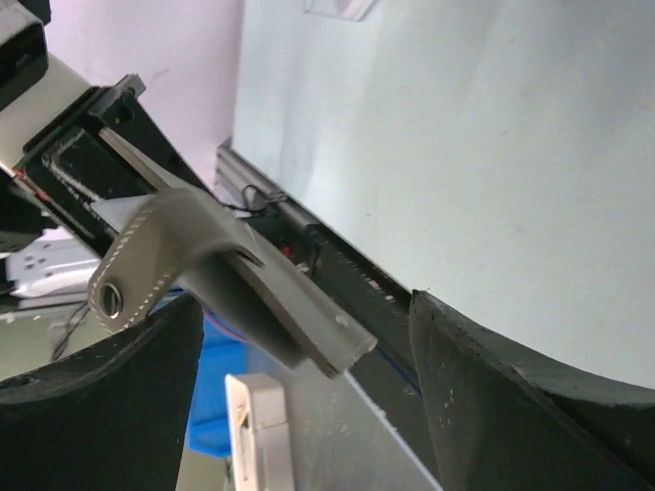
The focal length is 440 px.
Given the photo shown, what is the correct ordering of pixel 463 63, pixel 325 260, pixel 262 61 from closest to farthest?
pixel 463 63
pixel 325 260
pixel 262 61

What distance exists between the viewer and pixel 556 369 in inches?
3.32

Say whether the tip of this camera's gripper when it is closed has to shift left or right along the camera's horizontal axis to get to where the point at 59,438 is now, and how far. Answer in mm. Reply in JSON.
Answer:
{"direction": "left", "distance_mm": 31}

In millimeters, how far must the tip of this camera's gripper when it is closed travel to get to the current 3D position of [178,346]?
47

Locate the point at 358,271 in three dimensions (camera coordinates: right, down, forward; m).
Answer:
(0.033, 0.028, 0.478)

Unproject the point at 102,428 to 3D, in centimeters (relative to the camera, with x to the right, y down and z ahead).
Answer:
(-3.9, 3.1, 7.3)

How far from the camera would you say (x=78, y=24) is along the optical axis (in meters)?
0.639

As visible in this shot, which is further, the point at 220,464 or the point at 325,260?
the point at 220,464

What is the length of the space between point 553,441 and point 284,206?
0.563 meters

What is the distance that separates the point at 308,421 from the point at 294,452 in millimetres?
82

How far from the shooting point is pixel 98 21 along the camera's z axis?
651mm

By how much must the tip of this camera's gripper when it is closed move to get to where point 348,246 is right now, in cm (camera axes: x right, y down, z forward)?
(3.0, -1.7, 35.1)

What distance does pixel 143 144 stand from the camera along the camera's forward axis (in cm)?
20.9

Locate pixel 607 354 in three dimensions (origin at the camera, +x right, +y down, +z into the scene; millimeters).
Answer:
(168, 65, 270)

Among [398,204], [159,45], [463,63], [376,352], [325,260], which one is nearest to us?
[463,63]

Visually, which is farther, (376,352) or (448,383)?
(376,352)

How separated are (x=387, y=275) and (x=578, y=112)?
0.223 metres

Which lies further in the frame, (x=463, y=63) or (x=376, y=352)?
(x=376, y=352)

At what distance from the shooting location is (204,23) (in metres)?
0.729

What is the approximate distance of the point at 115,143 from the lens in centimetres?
19.8

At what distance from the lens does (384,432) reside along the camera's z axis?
18.09 inches

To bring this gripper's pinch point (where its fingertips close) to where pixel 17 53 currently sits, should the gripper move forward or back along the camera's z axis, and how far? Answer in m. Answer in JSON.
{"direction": "forward", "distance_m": 0.020}

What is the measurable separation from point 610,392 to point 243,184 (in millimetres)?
715

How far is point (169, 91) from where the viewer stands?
0.752 metres

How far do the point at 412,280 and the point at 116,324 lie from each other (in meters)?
0.318

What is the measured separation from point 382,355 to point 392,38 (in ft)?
1.003

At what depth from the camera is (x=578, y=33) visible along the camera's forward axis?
0.270 m
